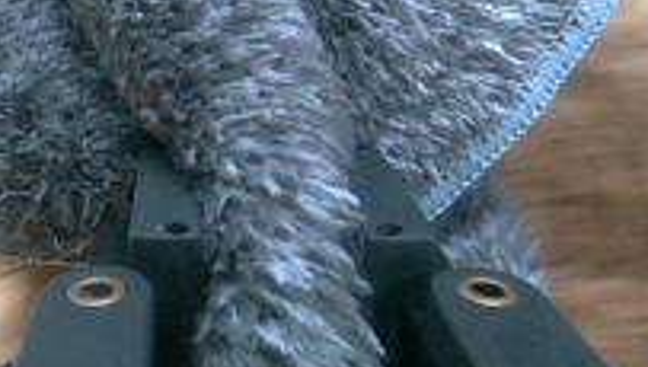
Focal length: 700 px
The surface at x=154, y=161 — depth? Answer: 0.100 metres
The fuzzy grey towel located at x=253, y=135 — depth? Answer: 0.090 metres
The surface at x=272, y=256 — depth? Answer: 0.082 metres
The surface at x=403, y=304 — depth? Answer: 0.088 metres
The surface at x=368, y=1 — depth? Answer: 0.127 metres
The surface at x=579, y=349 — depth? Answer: 0.072 metres
